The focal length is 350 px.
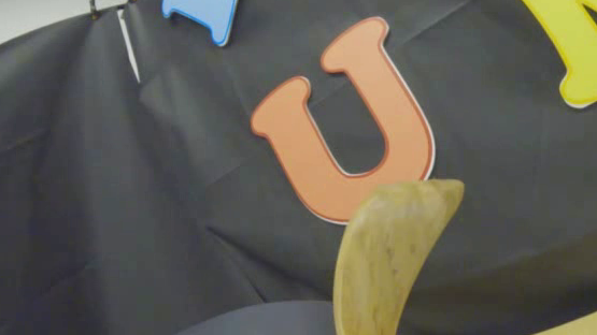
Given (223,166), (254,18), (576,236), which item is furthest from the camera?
(223,166)

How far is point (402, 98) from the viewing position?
1.656ft

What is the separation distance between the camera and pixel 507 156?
42.9cm

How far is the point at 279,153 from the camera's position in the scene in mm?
683

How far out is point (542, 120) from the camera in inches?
15.23

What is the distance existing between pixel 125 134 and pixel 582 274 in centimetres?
108.8

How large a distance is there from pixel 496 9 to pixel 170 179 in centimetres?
84.8

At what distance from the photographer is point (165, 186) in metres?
0.903

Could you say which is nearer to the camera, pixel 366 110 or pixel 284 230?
pixel 366 110

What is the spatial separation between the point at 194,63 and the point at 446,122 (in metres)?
0.609

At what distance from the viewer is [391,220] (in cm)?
9.2

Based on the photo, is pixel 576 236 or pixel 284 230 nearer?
pixel 576 236

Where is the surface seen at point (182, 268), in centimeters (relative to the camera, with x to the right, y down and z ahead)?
(-29.1, 26.4, 79.5)

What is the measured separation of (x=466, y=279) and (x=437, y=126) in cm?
29.3

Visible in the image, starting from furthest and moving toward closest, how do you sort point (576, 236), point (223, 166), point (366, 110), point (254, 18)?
point (223, 166), point (254, 18), point (366, 110), point (576, 236)

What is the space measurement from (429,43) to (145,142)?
765mm

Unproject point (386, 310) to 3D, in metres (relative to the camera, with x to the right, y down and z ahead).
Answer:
(0.024, 0.046, 0.091)

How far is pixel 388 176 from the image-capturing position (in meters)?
0.545

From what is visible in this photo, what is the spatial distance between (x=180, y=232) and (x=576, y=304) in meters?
0.887

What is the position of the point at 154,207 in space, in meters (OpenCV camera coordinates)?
(-0.373, 0.104, 0.850)

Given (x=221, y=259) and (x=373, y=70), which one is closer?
(x=373, y=70)

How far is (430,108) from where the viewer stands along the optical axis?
48.2 cm

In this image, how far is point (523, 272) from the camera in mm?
454
